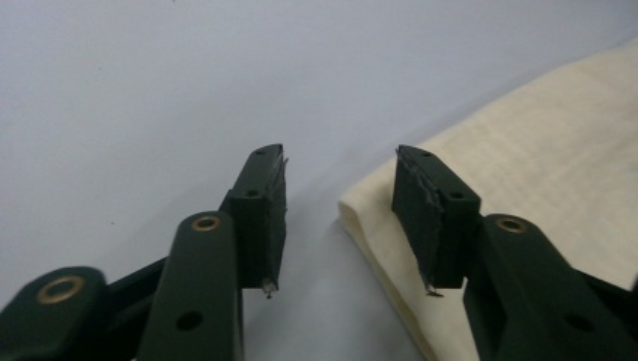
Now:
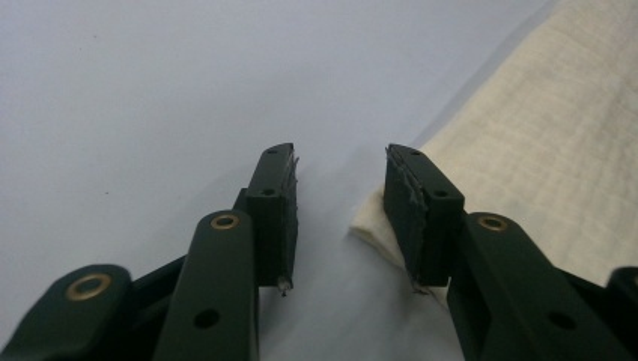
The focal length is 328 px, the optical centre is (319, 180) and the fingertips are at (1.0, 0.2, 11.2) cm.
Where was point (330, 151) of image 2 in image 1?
[322, 154]
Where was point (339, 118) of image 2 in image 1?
[332, 122]
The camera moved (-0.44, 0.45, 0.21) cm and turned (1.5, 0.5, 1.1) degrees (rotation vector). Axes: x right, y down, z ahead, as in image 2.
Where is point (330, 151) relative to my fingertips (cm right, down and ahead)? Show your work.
Same point in image 1: (322, 154)
Lens distortion: small
Without the rotation = (322, 154) rotated by (-1.5, -0.5, -1.1) degrees = (319, 163)
Shift in y = 163 - 151 = 12 px
Pixels from centre = 163 - 180 = -17 px
Depth = (focal length * move down - pixels from centre * move ahead) / shift = (328 * 0.45 - (-17) * 0.21) / 12 = (147.6 - (-3.57)) / 12 = 151.17 / 12 = 12.6 cm
Right of the camera = (x - centre x) * depth / focal length = (330 - 319) * 12.6 / 328 = 0.4 cm
Down from the camera = (y - centre y) * depth / focal length = (151 - 180) * 12.6 / 328 = -1.1 cm
From the fingertips = (right, down, depth) - fingertips = (0.4, -1.1, 12.6) - (1.0, 0.2, 11.2) = (-0.6, -1.3, 1.4) cm
Would the fingertips close on that exact spot? no
